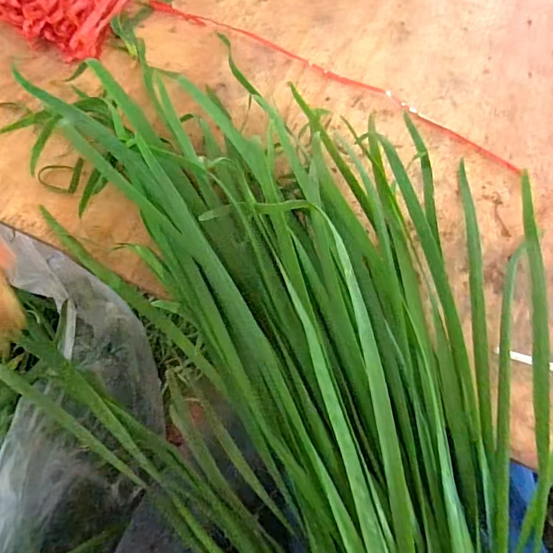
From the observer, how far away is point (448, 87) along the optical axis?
1.212 ft

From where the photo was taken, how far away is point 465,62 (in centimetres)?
37.9

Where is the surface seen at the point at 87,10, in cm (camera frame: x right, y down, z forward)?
(-14.8, -20.8, 33.8)

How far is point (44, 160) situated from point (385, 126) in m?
0.26

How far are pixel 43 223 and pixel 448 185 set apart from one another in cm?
29.4

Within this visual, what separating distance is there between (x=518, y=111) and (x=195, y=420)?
0.35 m

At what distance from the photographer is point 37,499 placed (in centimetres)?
35.8

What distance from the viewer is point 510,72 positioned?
0.38m

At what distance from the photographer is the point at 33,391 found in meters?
0.34

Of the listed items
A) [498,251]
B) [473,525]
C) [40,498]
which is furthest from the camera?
[40,498]

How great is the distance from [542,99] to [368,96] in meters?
0.14

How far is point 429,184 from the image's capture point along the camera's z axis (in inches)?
12.89

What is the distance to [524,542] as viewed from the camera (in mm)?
270

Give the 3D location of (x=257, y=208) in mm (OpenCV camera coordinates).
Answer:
(-12, -43, 279)

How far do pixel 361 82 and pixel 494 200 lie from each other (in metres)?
0.14

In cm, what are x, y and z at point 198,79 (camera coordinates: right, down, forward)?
(-6.3, -16.0, 35.7)

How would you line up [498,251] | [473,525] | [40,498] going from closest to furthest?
[473,525] < [498,251] < [40,498]

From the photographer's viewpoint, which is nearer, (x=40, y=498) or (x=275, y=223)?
(x=275, y=223)

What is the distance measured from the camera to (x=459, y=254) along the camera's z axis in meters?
0.32

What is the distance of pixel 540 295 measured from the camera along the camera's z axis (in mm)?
287

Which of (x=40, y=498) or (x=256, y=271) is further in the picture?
(x=40, y=498)

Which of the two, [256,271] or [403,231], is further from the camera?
[403,231]

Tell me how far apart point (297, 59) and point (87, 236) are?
8.76 inches
